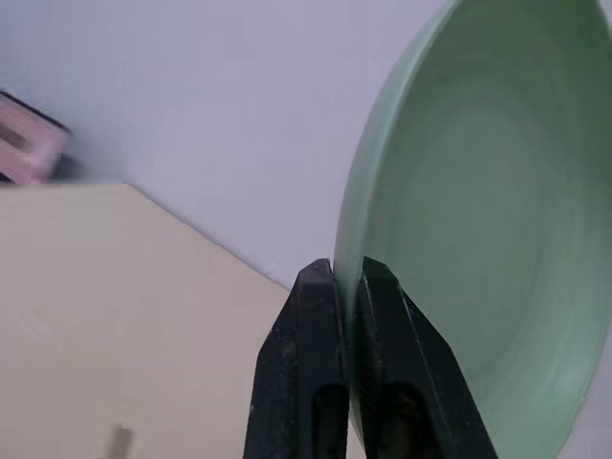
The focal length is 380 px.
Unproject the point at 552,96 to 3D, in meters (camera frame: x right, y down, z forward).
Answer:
(0.100, -0.055, 0.151)

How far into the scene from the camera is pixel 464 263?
0.14m

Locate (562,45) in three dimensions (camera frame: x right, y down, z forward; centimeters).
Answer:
(9.7, -7.0, 14.1)

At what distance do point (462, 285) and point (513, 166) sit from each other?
0.171ft

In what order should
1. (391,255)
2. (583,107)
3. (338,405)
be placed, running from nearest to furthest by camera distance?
(338,405), (391,255), (583,107)

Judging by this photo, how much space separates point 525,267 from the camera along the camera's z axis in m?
0.17

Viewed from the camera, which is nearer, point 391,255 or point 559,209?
point 391,255

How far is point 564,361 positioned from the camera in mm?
178

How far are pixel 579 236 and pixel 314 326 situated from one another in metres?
0.18

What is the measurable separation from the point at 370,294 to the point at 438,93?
7.7 cm

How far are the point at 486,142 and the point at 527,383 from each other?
11.0cm

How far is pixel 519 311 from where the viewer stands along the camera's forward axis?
0.560ft

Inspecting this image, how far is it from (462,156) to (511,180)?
0.116 feet

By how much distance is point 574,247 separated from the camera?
7.18 inches

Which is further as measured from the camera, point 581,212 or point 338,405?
point 581,212

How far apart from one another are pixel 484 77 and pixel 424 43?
6.0 cm

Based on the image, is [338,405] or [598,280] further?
[598,280]

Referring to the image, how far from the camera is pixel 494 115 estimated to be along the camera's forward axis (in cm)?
13.8

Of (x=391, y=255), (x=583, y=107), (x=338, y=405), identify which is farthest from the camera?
(x=583, y=107)

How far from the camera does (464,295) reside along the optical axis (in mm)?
146

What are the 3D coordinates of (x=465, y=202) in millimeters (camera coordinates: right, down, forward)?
(58, -11, 135)

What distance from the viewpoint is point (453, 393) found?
0.197ft

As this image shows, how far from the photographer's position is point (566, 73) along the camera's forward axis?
0.488 feet
